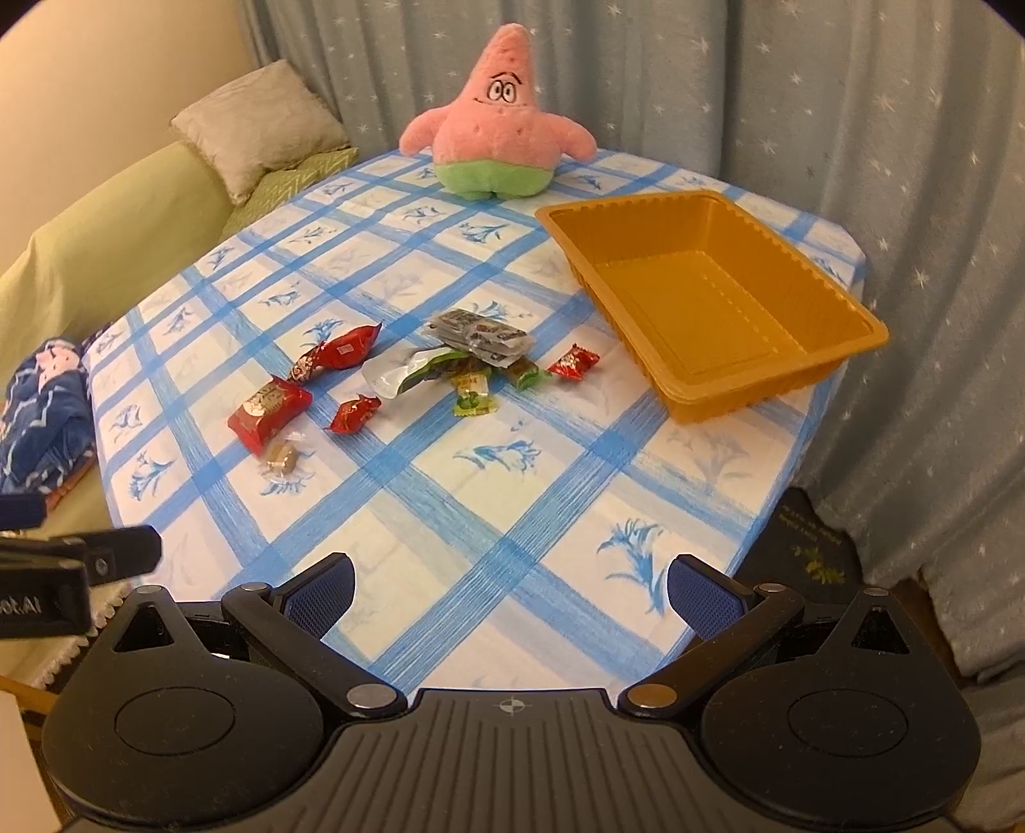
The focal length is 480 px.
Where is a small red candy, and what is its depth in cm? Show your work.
Position in the image: (353, 414)
Edge pixels: (335, 433), (370, 396)
Size in the image = √((370 - 335)² + (433 - 396)²) = 51 px
True size ≈ 3.9 cm
Distance = focal length × true size / size in the image = 480 × 3.9 / 51 = 36.7 cm
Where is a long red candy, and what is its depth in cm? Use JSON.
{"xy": [335, 351], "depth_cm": 38.6}
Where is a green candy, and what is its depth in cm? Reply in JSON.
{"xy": [472, 393], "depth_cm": 35.2}
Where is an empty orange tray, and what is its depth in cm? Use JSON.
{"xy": [833, 307], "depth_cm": 32.2}
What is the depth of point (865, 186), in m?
0.48
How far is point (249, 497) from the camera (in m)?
0.32
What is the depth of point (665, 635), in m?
0.24
